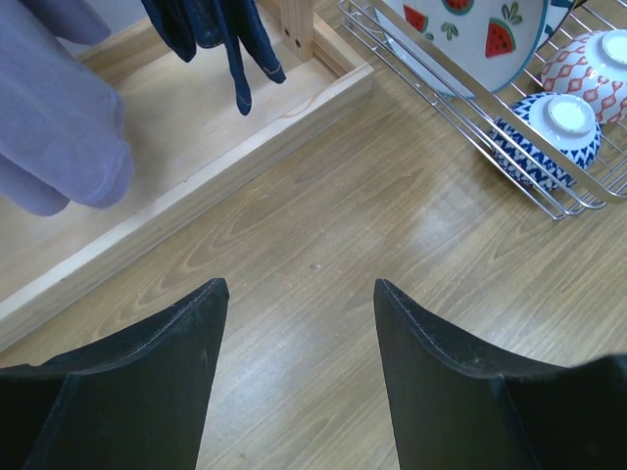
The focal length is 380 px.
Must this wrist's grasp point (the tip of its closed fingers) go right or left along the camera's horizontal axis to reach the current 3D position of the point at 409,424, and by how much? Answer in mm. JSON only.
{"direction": "right", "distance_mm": 30}

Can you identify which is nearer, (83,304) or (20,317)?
(20,317)

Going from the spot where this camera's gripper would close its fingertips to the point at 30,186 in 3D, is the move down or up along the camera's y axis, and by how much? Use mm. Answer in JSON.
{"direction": "up", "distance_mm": 59}

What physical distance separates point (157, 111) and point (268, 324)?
30.1 centimetres

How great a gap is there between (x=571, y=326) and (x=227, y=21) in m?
0.428

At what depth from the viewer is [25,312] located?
1.183 feet

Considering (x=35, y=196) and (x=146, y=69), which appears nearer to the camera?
(x=35, y=196)

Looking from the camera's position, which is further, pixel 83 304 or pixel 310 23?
pixel 310 23

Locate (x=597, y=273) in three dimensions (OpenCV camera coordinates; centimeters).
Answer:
(31.0, 3.7, 41.8)

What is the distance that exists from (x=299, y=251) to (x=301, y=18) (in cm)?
27.2

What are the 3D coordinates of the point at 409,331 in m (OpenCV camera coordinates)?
(0.023, 0.023, 0.094)

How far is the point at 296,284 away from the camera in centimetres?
41.1

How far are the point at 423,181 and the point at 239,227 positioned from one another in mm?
221

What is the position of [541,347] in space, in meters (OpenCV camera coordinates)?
(0.232, 0.111, 0.392)

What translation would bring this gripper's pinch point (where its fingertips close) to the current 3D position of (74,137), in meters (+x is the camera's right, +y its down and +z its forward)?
(-0.170, -0.093, 0.128)

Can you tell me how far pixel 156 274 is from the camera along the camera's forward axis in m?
0.414

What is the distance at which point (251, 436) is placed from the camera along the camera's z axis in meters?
0.362

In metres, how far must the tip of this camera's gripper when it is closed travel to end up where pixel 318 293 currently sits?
0.262

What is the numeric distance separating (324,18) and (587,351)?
523mm

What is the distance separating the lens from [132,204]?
1.432 feet

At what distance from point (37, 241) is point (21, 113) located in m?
0.238

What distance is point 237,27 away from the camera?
0.828 feet

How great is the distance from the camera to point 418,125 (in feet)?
1.571

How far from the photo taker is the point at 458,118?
48.3 cm

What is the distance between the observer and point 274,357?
38.6cm

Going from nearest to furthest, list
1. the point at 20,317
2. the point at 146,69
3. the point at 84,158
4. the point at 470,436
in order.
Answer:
the point at 470,436 → the point at 84,158 → the point at 20,317 → the point at 146,69

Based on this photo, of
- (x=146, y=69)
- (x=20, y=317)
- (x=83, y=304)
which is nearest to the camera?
(x=20, y=317)
